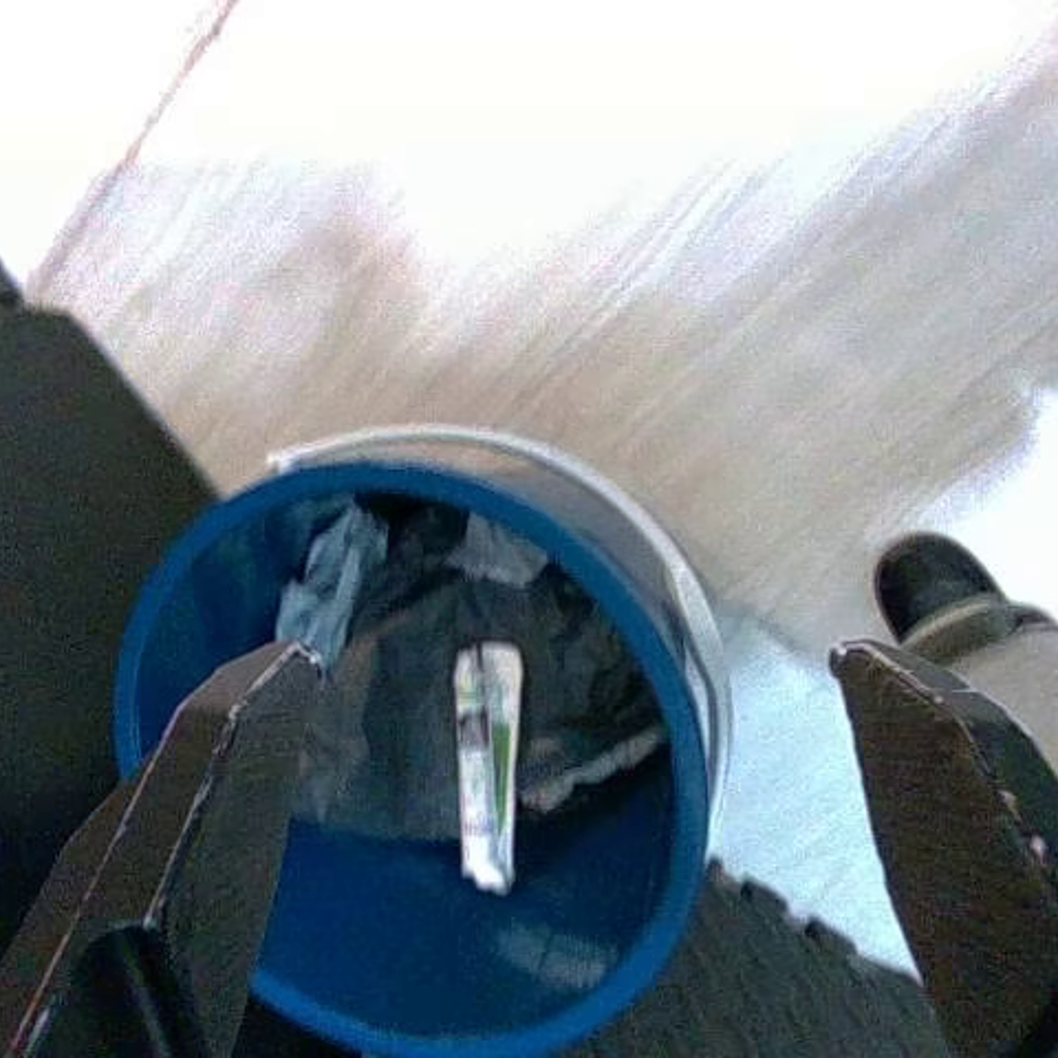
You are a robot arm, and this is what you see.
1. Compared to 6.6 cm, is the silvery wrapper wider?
no
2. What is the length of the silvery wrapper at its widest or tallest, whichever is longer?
approximately 14.8 cm
